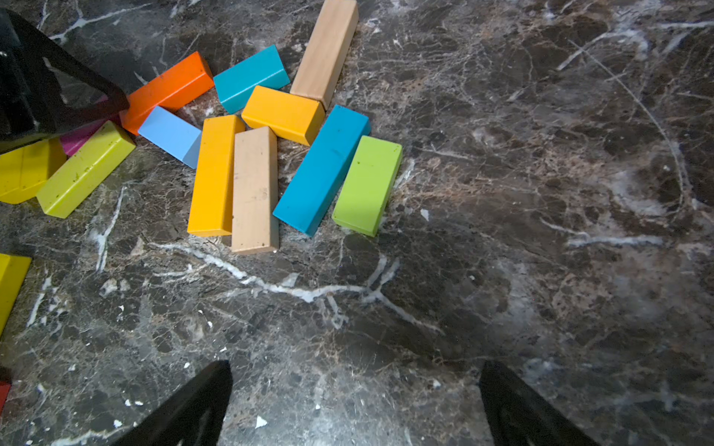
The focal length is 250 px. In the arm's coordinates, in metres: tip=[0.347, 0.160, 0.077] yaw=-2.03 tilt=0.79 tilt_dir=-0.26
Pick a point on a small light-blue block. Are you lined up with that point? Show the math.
Small light-blue block: at (170, 137)
Going straight down, the gripper lands at: (375, 349)
Gap right in the image ≈ -0.167 m
Gap up in the image ≈ 0.150 m
Image right, in the arm's axes = (cos(yaw), sin(yaw)) = (cos(-2.03), sin(-2.03)) = (-0.443, -0.896)
Image up, in the arm's axes = (-sin(yaw), cos(yaw)) = (0.896, -0.443)
Move = gap right × image right + gap up × image up = -0.167 × (-0.443, -0.896) + 0.150 × (0.896, -0.443) = (0.208, 0.083) m
Goal = tip + move = (0.347, 0.160) + (0.208, 0.083) = (0.555, 0.243) m
Distance to move = √(0.208² + 0.083²) = 0.224 m
Lined up (within 0.02 m)? 0.224 ≥ 0.02, so no
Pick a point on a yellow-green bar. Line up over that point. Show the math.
Yellow-green bar: at (87, 170)
Going straight down, the gripper lands at: (375, 349)
Gap right in the image ≈ -0.249 m
Gap up in the image ≈ 0.129 m
Image right, in the arm's axes = (cos(yaw), sin(yaw)) = (cos(-2.03), sin(-2.03)) = (-0.443, -0.896)
Image up, in the arm's axes = (-sin(yaw), cos(yaw)) = (0.896, -0.443)
Move = gap right × image right + gap up × image up = -0.249 × (-0.443, -0.896) + 0.129 × (0.896, -0.443) = (0.226, 0.166) m
Goal = tip + move = (0.347, 0.160) + (0.226, 0.166) = (0.573, 0.326) m
Distance to move = √(0.226² + 0.166²) = 0.280 m
Already lined up (within 0.02 m)? 0.280 ≥ 0.02, so no
